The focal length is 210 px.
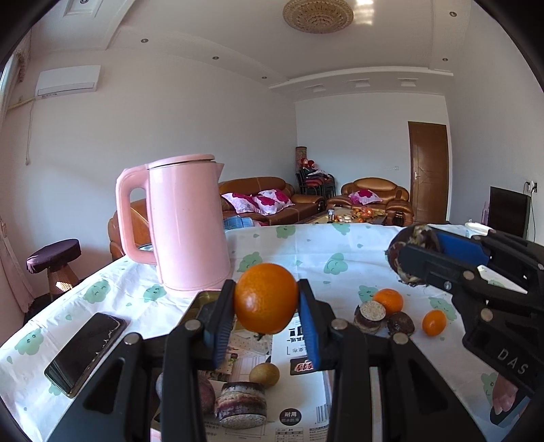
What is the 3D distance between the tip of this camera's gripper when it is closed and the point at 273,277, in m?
0.029

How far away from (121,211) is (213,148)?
112.84 inches

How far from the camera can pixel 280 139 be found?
4050 millimetres

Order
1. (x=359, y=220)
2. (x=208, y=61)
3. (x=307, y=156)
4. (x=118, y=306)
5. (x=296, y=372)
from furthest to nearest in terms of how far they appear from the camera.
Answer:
(x=307, y=156) → (x=208, y=61) → (x=359, y=220) → (x=118, y=306) → (x=296, y=372)

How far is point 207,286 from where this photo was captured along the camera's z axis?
33.2 cm

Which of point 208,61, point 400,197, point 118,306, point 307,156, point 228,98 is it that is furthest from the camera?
point 307,156

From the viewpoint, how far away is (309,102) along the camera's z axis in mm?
4113

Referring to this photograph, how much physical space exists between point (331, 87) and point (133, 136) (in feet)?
12.421

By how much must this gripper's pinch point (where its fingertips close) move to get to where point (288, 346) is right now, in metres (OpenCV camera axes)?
(0.026, 0.096, 0.082)

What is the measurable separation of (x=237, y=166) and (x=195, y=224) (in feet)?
10.284

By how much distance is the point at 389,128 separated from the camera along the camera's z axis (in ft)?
10.859

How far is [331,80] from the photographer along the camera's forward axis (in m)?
3.051

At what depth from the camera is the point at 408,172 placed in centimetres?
333.2

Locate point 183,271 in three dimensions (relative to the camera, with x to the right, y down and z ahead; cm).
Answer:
(-13.6, 6.4, 31.7)

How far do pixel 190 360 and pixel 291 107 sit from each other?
17.053 ft

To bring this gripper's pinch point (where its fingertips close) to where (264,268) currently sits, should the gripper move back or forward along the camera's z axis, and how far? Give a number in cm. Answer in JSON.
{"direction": "back", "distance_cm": 2.2}

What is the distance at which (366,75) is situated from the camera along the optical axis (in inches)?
103.18

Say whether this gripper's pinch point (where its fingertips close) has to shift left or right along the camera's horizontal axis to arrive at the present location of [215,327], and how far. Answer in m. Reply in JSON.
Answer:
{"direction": "left", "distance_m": 0.020}

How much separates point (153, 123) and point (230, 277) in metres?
2.524

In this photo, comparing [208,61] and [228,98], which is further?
[228,98]

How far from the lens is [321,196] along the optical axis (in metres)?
3.938

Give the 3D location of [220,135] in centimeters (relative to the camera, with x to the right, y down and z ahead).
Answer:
(-69.6, -147.1, 286.7)

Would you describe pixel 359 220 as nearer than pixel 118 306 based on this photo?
No

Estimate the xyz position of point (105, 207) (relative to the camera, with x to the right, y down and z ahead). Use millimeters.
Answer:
(-1729, -274, 1737)

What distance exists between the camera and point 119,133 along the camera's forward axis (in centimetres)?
169.6

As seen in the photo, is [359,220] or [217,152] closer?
[359,220]

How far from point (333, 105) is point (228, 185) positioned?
3135 mm
